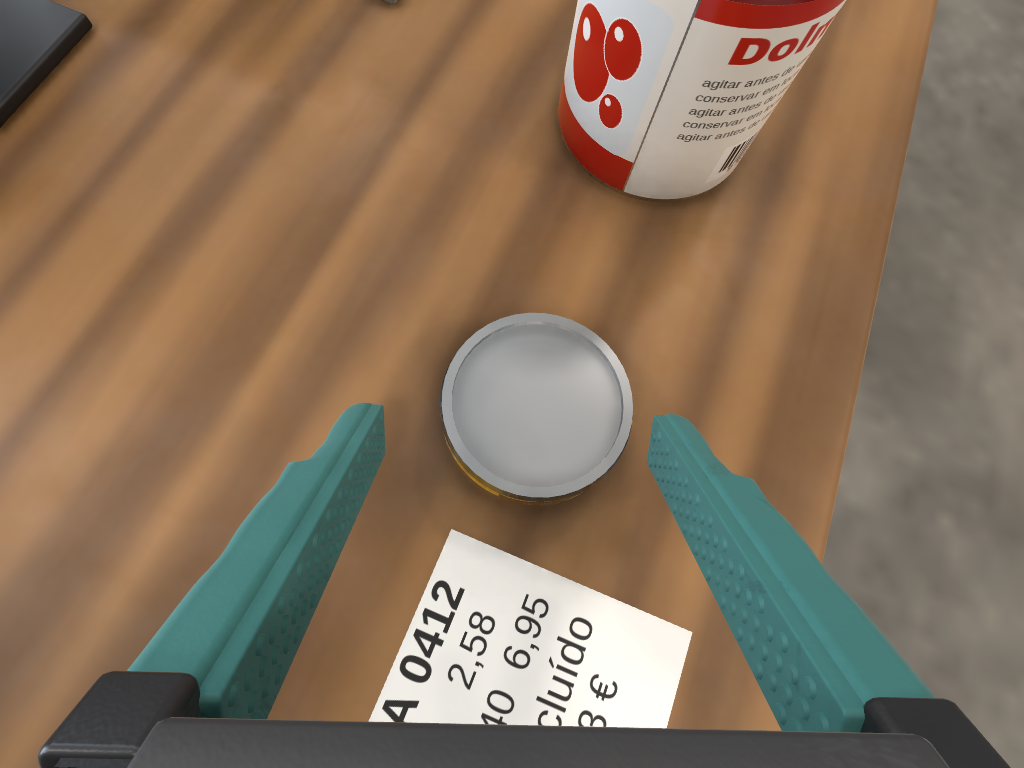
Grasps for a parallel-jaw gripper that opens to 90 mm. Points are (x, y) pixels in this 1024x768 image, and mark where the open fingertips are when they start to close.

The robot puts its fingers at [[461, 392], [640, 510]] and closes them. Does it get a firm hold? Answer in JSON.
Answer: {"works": false, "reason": "finger_hits_object"}

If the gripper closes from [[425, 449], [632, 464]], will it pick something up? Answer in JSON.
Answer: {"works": true}

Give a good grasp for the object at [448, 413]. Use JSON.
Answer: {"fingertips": [[436, 376], [630, 454]]}

